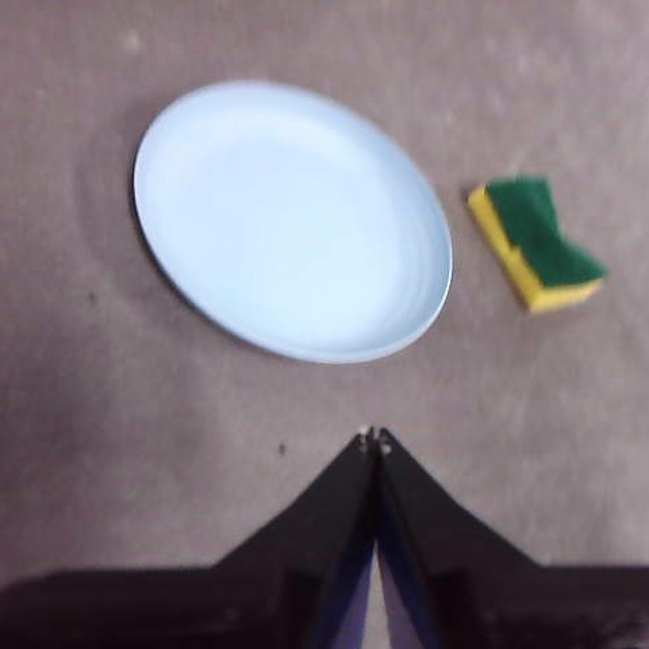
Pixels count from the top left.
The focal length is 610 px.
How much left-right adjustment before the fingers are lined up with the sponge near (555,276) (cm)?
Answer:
Right: 12.8 cm
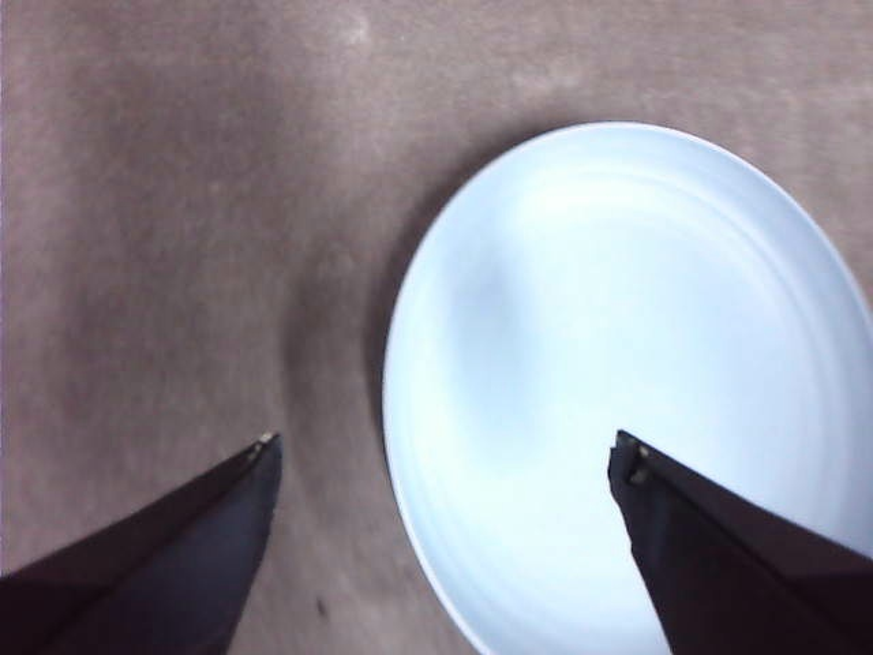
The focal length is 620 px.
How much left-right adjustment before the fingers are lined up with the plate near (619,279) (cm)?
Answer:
Right: 6.8 cm
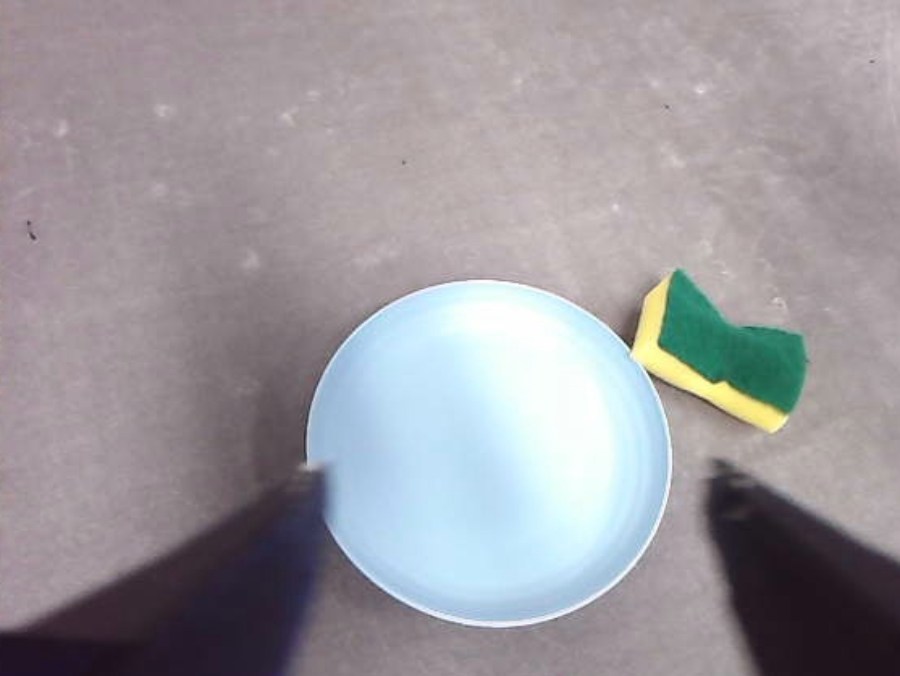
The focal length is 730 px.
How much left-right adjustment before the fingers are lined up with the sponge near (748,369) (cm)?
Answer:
Right: 13.6 cm
